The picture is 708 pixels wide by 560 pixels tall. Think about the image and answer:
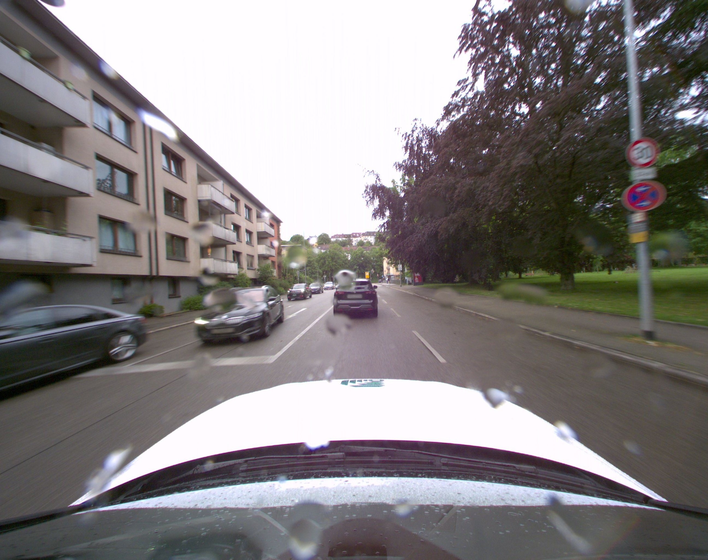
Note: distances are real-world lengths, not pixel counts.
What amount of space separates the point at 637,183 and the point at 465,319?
5762 mm

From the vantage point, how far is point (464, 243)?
27535mm

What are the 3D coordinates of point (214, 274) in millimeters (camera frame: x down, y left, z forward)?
(-329, 11946, 21935)

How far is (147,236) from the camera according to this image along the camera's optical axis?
14778 millimetres

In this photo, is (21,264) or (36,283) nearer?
(21,264)

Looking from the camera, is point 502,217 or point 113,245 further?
point 502,217

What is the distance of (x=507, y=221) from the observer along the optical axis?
18588 mm

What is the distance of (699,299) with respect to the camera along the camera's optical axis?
954cm

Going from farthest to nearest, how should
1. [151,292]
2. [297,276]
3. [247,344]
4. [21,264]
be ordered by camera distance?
1. [297,276]
2. [151,292]
3. [21,264]
4. [247,344]

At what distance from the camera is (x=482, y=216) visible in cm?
1527

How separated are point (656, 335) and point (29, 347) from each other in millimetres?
11830

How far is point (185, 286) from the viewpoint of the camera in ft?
61.0

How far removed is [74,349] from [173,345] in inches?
101

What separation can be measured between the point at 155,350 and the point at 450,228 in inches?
714

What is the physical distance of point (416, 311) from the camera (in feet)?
40.4

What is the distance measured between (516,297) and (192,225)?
70.1ft

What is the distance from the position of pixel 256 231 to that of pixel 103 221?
20145 mm

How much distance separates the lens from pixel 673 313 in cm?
709

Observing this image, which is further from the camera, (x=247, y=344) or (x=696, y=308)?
(x=696, y=308)

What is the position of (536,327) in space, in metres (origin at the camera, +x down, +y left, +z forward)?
(1.36, -5.01, 7.48)

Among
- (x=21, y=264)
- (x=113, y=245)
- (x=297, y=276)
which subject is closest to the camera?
(x=21, y=264)

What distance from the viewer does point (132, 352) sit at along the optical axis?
249 inches

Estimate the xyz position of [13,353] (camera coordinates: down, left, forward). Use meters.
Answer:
(1.15, 5.38, 4.12)
